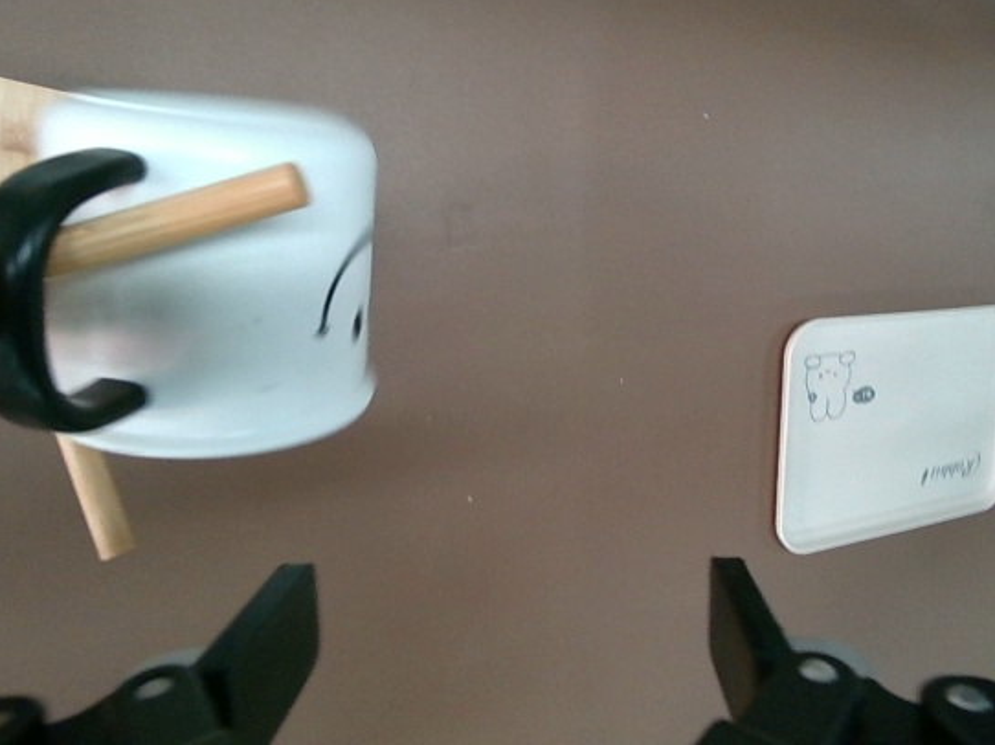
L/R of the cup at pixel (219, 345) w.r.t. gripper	left
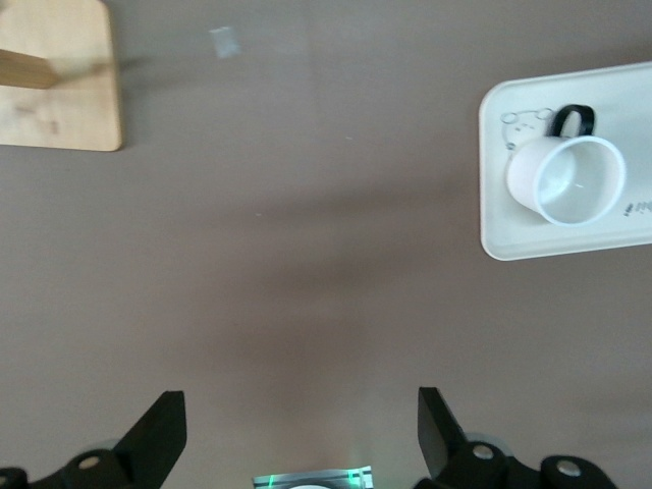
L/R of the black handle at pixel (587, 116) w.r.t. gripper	right
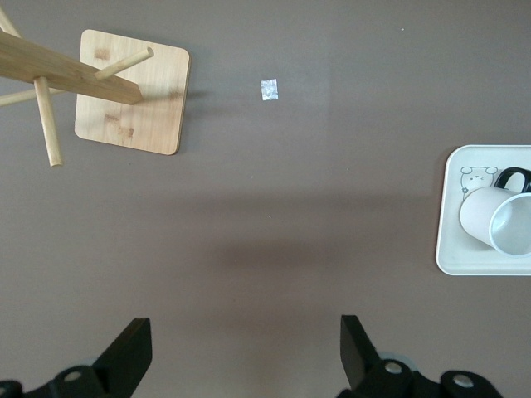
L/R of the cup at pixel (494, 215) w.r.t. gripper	right
